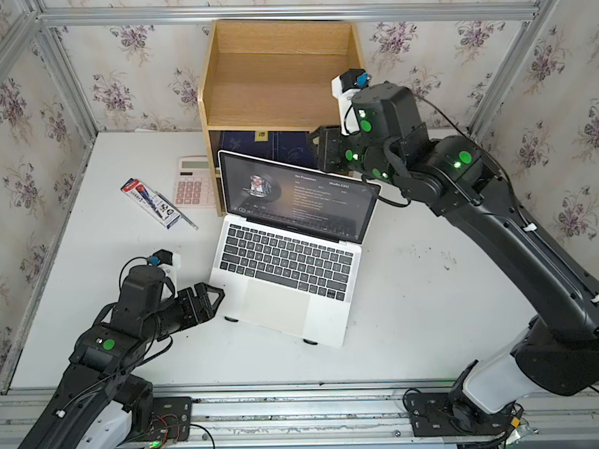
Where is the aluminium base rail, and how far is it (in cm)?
(341, 431), 73.9 cm
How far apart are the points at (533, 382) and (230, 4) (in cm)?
92.0
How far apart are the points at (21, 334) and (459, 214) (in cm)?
93.9
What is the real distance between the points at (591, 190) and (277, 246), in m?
0.691
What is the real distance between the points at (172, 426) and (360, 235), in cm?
49.8
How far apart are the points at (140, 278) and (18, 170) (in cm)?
51.6
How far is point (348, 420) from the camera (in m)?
0.756
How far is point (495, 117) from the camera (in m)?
1.198
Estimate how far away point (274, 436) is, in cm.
73.5
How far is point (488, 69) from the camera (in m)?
1.126
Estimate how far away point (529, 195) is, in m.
1.056
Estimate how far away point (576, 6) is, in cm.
88.7
